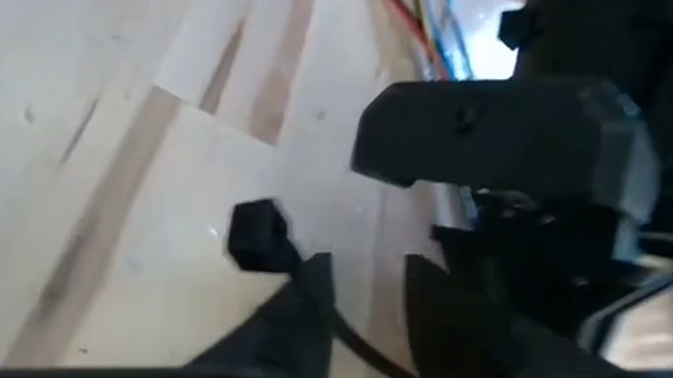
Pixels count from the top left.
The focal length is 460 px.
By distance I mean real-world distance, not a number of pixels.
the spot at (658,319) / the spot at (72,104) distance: 31 centimeters.
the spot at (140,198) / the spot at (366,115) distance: 6 centimeters.
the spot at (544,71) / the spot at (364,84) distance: 7 centimeters.
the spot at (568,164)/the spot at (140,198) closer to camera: The spot at (568,164).
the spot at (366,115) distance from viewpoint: 11 centimeters.
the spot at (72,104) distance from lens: 12 centimeters.
